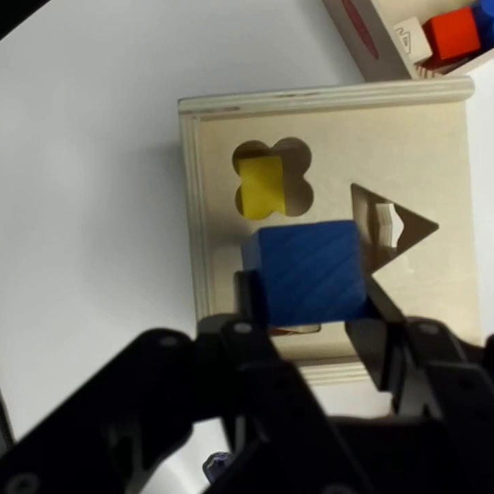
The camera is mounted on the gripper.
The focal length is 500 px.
object length the yellow block @ (263, 197) = 0.031 meters.
the blue cube @ (302, 259) - width = 0.032 meters.
width of the yellow block @ (263, 197) = 0.021 meters.
